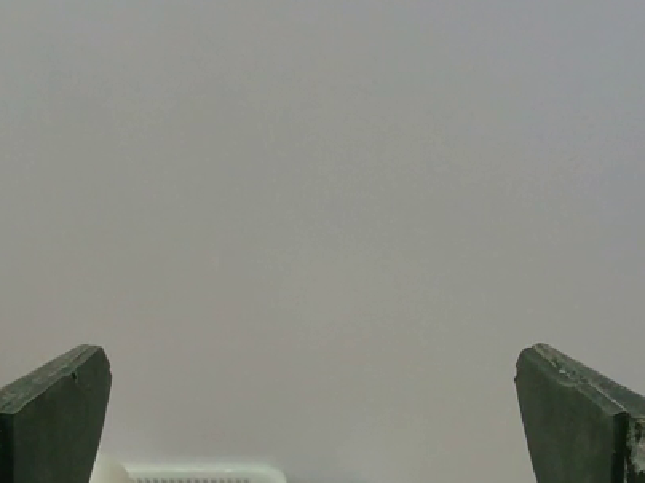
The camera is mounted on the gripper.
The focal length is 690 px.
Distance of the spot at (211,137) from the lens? 668 mm
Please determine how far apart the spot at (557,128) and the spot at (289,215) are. 265 mm
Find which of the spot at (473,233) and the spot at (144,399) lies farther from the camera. the spot at (144,399)
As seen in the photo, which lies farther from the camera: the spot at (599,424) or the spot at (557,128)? the spot at (557,128)
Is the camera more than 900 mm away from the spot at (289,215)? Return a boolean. false
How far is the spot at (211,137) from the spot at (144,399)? 330 mm
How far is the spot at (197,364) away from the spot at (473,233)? 337 mm
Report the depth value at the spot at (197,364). 772 mm
